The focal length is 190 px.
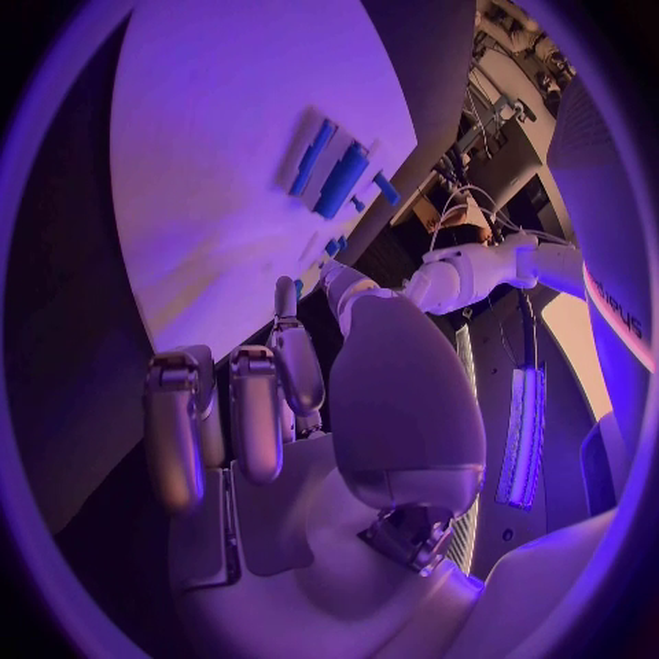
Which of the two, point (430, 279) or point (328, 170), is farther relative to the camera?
point (430, 279)

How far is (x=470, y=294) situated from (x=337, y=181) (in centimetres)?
32.7

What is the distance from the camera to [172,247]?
87mm

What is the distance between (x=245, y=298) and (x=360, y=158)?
18.1cm

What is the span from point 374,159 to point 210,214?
0.615 ft

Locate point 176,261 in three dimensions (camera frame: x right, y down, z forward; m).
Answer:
(-0.098, -0.036, 0.096)

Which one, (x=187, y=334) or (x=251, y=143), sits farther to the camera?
(x=187, y=334)

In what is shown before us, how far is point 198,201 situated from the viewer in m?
0.082

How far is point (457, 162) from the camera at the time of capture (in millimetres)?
503

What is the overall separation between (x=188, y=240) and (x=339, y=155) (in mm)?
120

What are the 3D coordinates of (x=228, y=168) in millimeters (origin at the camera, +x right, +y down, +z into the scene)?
(-55, -74, 82)

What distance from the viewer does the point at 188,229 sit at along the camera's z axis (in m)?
0.090

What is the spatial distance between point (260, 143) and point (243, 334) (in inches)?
10.64

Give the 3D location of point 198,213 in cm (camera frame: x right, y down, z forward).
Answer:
(-7.6, -5.6, 8.8)

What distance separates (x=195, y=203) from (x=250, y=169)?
38mm

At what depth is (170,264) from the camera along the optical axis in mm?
94

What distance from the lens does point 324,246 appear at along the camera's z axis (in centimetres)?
30.3

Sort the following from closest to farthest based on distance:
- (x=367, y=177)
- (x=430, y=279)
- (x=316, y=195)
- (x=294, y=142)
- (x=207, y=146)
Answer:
(x=207, y=146) < (x=294, y=142) < (x=316, y=195) < (x=367, y=177) < (x=430, y=279)

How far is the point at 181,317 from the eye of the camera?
0.138 m

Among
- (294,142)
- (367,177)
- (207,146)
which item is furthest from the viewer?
(367,177)

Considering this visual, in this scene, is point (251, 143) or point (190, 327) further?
point (190, 327)

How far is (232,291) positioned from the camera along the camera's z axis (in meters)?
0.185

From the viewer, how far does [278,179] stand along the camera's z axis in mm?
119
